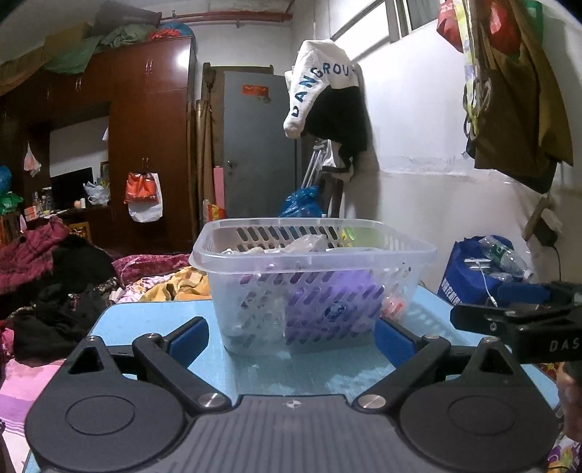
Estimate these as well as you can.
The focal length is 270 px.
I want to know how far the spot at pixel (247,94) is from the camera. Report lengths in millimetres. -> 2387 mm
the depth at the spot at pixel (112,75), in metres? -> 1.693 m
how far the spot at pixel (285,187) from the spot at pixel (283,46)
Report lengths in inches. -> 69.8 in
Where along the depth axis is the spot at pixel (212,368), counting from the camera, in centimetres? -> 27.8 cm
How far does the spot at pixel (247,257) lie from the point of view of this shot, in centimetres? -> 25.3 cm
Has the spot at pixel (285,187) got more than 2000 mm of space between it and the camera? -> Yes
